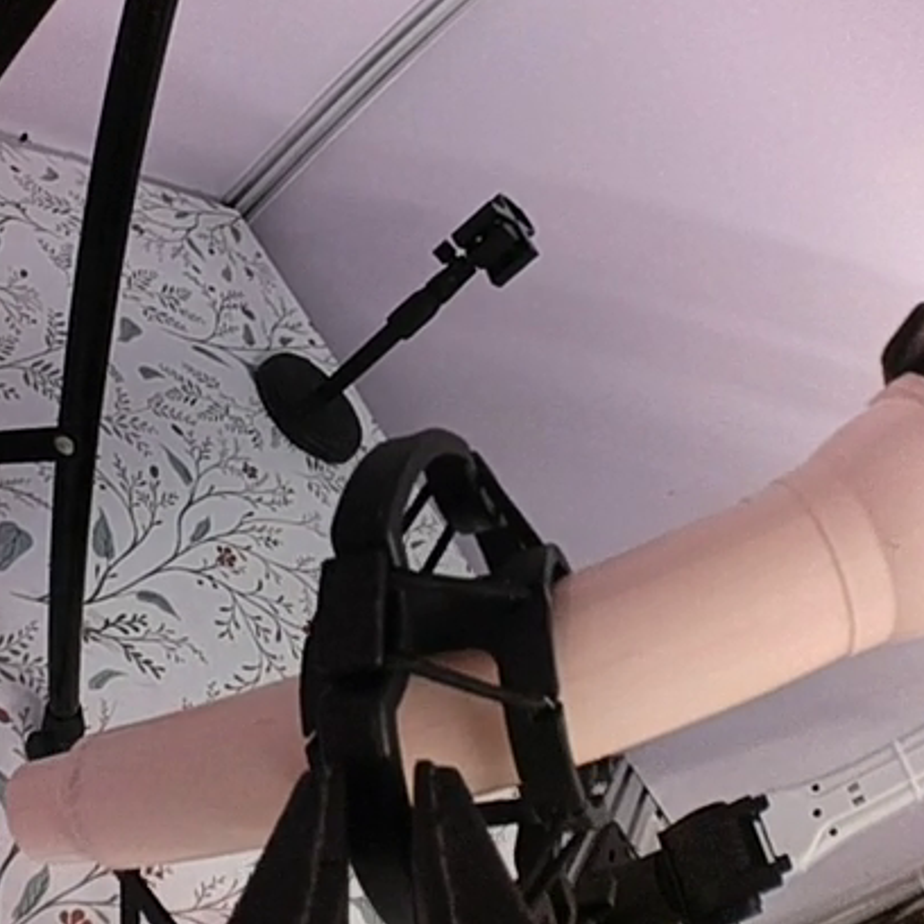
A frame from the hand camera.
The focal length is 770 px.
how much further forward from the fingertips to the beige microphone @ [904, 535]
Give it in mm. 23 millimeters
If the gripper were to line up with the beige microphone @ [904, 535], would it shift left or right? Right
